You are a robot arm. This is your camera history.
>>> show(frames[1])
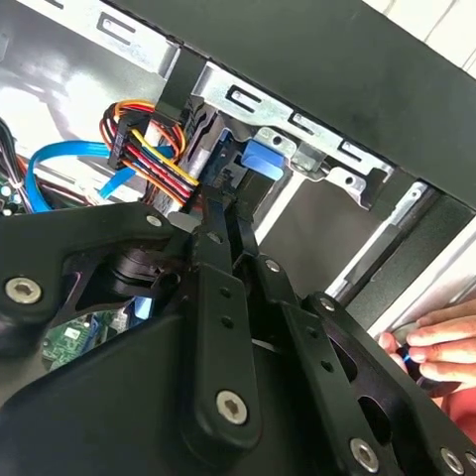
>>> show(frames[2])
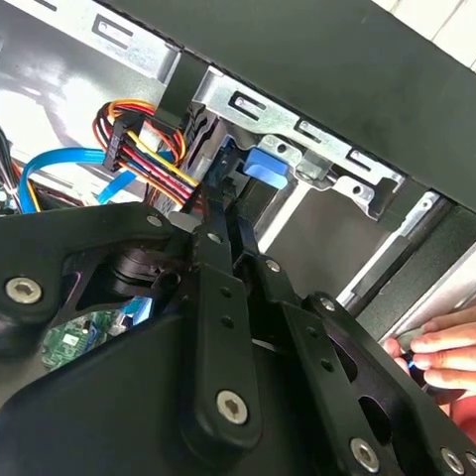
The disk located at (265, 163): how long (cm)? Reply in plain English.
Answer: Probably 1.6 cm.
